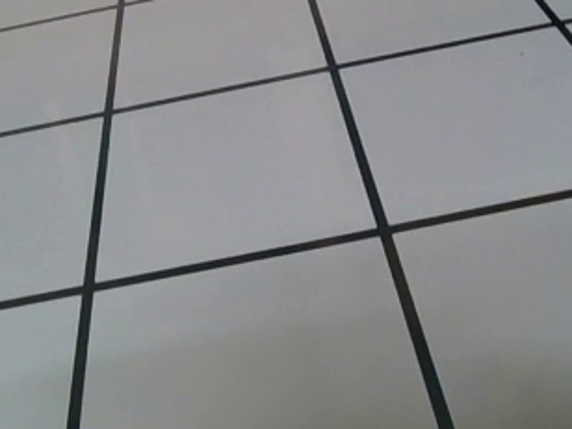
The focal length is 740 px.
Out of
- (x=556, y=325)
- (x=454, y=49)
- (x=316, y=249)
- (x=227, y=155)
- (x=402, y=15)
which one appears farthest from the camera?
(x=402, y=15)

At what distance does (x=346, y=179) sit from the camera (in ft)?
0.868

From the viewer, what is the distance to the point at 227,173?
277mm

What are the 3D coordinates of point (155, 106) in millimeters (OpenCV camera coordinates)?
(-57, -47, 316)

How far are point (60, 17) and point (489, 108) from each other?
0.239 meters

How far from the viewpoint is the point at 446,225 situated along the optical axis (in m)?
0.241

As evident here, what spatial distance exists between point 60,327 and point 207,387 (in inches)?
2.22

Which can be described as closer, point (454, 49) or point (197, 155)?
point (197, 155)

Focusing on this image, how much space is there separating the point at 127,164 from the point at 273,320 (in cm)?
10.2

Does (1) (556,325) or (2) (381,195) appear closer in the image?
(1) (556,325)

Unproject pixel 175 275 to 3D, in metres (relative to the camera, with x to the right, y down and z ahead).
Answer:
(-0.036, 0.020, 0.244)

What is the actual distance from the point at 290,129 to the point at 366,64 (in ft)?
0.170

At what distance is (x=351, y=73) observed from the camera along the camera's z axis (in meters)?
0.311

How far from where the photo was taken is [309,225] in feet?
0.825

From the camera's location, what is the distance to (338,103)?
11.74 inches

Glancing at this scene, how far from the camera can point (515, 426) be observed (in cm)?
19.0

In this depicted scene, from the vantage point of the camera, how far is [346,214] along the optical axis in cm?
25.2

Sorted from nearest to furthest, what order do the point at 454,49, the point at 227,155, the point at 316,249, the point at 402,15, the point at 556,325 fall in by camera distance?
the point at 556,325, the point at 316,249, the point at 227,155, the point at 454,49, the point at 402,15

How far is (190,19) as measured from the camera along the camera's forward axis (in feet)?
1.205

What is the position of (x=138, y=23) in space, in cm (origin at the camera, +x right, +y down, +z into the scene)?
(-7.6, -9.9, 37.2)

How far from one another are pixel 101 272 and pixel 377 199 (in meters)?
0.098

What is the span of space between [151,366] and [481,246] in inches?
4.25

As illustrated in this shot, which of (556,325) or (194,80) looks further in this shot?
(194,80)
